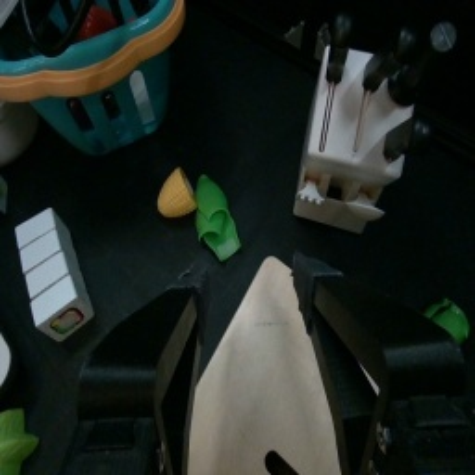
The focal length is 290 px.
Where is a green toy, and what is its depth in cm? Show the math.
Location: (208, 208)
Opposite edges: (195, 224), (228, 212)
Size in pixels = sqrt((228 - 195)^2 + (224 - 212)^2) = 35 px
True size: about 3.6 cm
Depth = focal length * true size / size in pixels = 290 * 3.6 / 35 = 29.8 cm
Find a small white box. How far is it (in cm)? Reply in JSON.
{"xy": [51, 275], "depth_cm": 26.3}
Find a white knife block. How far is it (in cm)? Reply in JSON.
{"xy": [353, 141], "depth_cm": 21.9}
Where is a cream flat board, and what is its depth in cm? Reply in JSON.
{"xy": [271, 381], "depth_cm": 15.7}
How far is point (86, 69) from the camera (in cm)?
23.6
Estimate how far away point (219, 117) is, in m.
0.379
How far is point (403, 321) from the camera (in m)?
0.084
